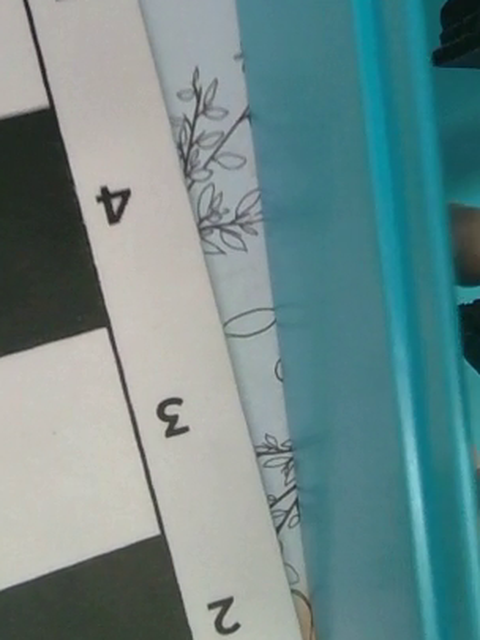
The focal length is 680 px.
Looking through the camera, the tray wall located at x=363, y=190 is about 6.9 cm away.
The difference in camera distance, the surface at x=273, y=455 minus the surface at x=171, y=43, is 2.1 cm.
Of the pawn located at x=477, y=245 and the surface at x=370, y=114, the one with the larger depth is the pawn located at x=477, y=245.
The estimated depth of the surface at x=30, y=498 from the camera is 11.8 cm.
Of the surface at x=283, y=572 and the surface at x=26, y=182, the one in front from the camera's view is the surface at x=26, y=182.
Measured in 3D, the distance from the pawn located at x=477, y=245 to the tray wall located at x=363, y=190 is 3.4 cm.
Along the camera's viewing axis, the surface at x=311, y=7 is 7.2 cm out.
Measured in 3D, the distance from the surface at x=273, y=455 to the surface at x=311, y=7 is 8.0 cm.
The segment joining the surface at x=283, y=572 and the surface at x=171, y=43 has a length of 9.4 cm.
